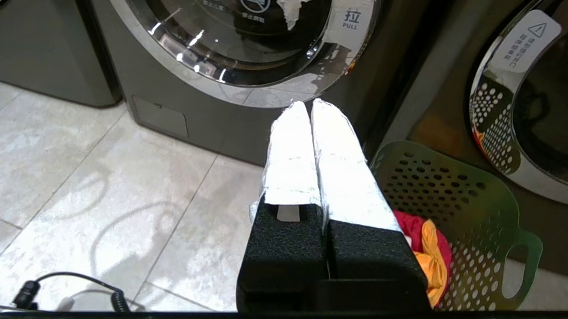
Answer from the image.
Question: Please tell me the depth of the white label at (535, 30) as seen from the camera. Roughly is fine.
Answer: I'd estimate 49 cm.

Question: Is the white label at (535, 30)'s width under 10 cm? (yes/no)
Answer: Yes.

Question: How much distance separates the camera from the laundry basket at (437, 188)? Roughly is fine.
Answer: 80 cm, roughly.

